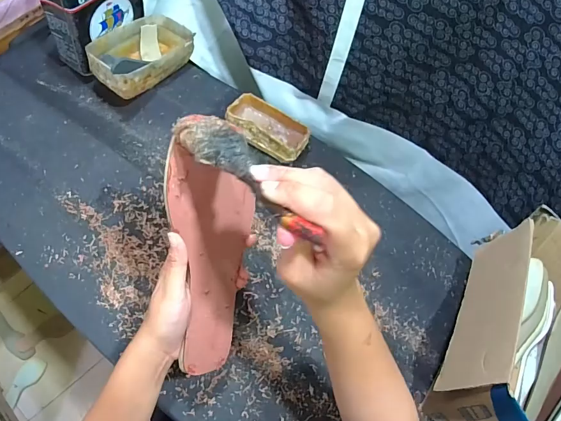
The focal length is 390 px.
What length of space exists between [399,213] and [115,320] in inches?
17.81

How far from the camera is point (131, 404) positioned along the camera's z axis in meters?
0.314

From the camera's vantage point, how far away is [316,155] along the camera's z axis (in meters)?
0.628

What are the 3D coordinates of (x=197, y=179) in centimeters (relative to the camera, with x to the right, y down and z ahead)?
(-6.8, -2.6, 31.7)

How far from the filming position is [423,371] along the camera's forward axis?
20.30 inches

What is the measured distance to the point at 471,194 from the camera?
2.488ft

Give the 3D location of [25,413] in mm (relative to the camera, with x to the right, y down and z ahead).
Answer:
(-806, 693, 977)

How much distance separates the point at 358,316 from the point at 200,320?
0.144 meters

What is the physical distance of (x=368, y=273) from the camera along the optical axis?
569mm

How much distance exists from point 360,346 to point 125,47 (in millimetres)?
648

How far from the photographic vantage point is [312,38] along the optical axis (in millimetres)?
676

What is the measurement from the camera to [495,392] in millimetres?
347

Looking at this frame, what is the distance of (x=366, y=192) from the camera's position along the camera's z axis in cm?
62.1

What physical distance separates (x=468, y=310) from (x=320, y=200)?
0.371m

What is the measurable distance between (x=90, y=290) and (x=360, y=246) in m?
0.366

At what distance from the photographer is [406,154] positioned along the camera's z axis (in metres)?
0.786

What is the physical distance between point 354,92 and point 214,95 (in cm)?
26.8

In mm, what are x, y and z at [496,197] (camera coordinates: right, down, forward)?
(459, -32, 732)
